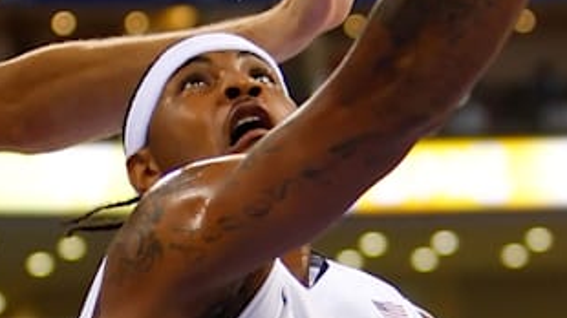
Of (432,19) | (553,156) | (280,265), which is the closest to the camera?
(432,19)

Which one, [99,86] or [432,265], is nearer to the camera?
[99,86]

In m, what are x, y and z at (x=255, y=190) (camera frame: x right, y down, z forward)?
(-0.05, 0.05, 5.52)

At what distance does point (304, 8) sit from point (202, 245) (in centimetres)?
245

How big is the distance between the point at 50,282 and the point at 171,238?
4811 cm

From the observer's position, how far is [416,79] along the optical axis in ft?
16.4

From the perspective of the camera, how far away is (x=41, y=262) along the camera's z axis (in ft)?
163

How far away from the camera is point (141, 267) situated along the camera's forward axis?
580cm

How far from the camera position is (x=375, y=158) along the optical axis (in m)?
5.24

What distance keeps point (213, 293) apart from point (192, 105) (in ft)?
4.00

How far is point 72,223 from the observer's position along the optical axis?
7602 mm

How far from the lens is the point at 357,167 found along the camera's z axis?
528cm

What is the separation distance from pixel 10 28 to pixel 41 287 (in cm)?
509

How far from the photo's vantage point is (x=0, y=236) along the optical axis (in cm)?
4466

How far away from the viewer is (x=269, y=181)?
5.48 meters

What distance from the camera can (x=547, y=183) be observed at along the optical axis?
146 feet

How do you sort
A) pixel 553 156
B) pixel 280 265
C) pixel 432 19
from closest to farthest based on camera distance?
1. pixel 432 19
2. pixel 280 265
3. pixel 553 156

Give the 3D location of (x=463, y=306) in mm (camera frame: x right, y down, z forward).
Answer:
(2889, 2361, 55524)

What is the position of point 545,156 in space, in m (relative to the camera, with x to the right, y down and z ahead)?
(3.37, -0.04, 44.47)

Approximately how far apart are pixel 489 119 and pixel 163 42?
37.5 metres

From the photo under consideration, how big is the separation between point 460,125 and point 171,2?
419cm

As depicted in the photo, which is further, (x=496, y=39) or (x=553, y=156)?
(x=553, y=156)
